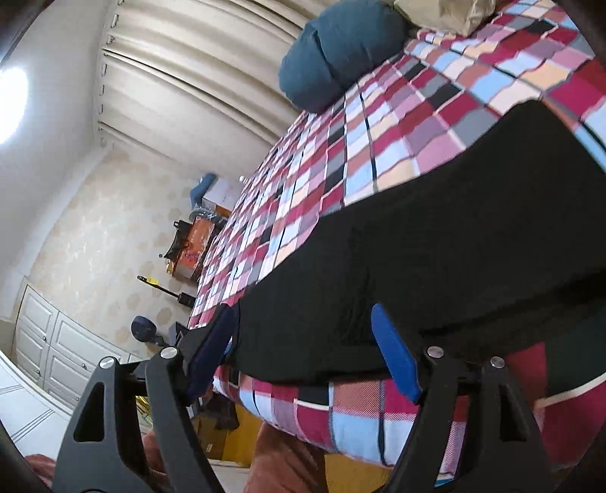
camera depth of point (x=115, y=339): 1.52 metres
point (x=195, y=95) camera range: 1.38 metres
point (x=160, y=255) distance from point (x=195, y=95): 1.55 metres
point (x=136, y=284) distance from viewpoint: 1.82 metres
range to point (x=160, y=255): 2.04 metres
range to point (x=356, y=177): 0.41 metres
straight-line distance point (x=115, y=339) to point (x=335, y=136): 2.38 metres
